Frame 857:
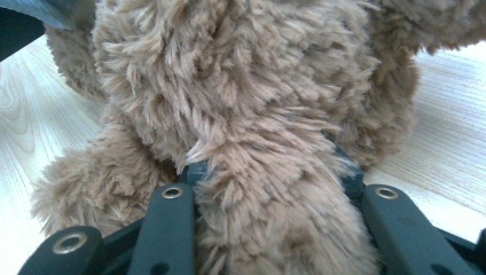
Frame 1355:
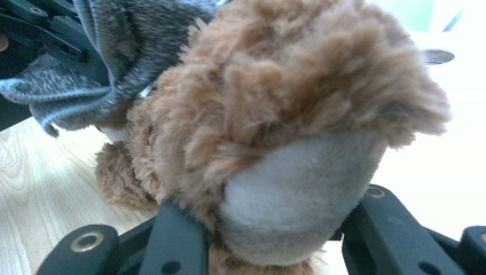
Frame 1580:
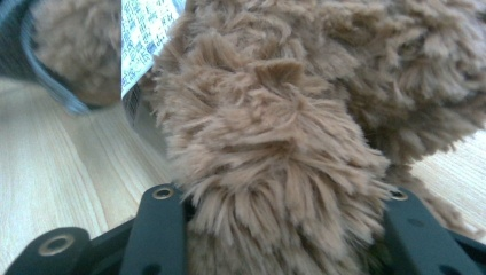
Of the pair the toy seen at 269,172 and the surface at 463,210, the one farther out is the surface at 463,210.
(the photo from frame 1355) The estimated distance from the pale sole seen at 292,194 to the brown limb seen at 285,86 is 1.0 in.
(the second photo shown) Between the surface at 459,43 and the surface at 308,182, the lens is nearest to the surface at 308,182.
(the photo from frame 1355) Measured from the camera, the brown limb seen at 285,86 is 2.1 in away.
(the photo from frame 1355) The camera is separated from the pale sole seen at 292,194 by 2.3 in.
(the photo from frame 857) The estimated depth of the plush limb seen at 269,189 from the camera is 2.6 in.
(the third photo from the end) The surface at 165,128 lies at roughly 3.4 in from the camera.
